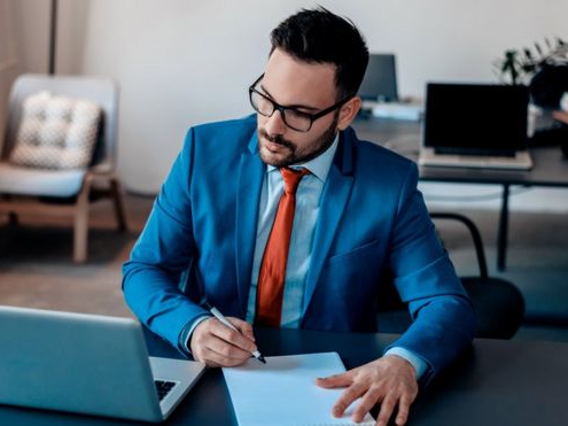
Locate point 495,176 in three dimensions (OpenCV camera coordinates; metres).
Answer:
(0.74, -0.13, 3.48)

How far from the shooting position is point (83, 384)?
150 centimetres

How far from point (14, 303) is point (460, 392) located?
2861 millimetres

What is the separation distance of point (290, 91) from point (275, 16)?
152 inches

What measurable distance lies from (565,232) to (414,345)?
3.85 metres

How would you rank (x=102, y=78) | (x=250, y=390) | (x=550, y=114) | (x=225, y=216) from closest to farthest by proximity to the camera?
(x=250, y=390) < (x=225, y=216) < (x=550, y=114) < (x=102, y=78)

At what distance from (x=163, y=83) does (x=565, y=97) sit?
2382 mm

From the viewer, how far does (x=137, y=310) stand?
194cm

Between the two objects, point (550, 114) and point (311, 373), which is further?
point (550, 114)

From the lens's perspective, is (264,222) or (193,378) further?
(264,222)

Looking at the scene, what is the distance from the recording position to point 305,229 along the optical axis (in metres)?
2.07

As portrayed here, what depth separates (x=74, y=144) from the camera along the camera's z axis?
4.93 m

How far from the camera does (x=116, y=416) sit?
1.54 m

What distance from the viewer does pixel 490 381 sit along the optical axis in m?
1.74

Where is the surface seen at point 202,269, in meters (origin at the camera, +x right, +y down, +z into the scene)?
(-0.17, 0.12, 2.11)

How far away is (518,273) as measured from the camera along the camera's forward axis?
15.5ft

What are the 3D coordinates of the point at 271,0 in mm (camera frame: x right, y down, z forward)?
(-72, -1205, 5598)

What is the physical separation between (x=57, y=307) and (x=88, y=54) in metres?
2.13

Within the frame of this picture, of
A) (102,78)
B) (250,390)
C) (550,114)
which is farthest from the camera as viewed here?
(102,78)

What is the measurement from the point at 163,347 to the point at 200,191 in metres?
0.38

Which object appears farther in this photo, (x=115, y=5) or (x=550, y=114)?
(x=115, y=5)

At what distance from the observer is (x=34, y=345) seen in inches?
57.6

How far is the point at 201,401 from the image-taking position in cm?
162
